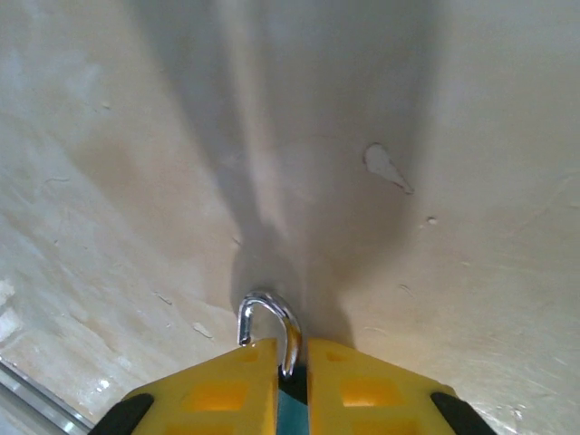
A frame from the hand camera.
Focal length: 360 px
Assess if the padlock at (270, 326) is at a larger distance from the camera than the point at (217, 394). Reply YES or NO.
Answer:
YES
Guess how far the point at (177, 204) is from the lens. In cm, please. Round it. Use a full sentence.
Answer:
The depth of the point at (177, 204) is 10 centimetres.
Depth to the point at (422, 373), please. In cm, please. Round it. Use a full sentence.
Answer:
The distance from the camera to the point at (422, 373) is 9 centimetres.
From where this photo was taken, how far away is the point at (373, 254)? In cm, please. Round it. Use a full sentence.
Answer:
Looking through the camera, the point at (373, 254) is about 8 centimetres away.
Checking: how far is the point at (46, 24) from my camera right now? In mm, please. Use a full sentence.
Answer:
The estimated depth of the point at (46, 24) from the camera is 90 millimetres.
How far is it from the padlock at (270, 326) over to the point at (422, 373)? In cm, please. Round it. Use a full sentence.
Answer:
distance from the padlock at (270, 326) to the point at (422, 373) is roughly 4 centimetres
